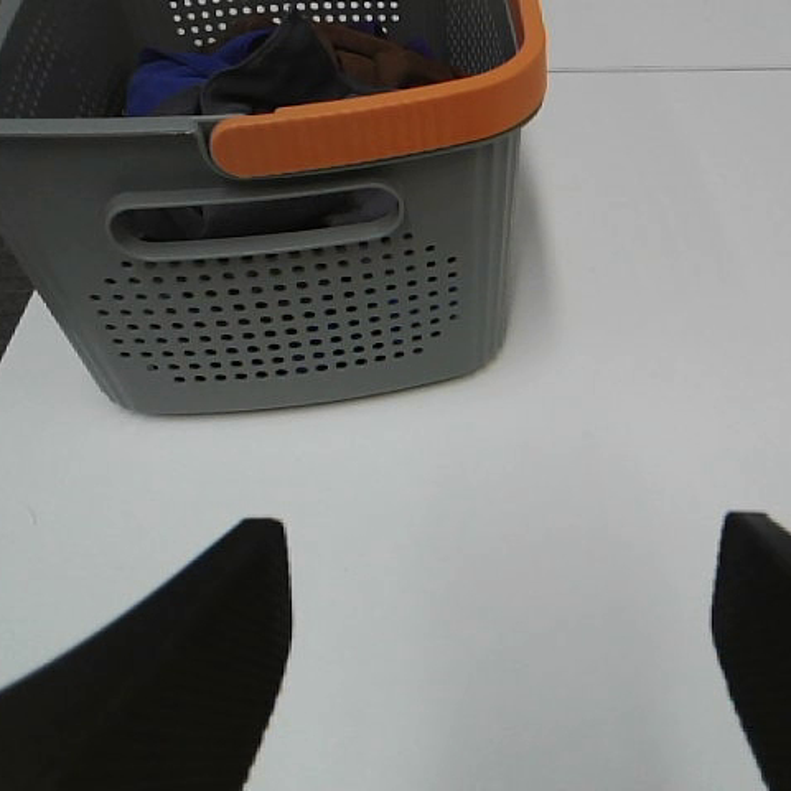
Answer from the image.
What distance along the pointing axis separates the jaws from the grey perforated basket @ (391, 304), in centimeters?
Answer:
28.7
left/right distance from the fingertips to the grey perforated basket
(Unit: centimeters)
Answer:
5.0 left
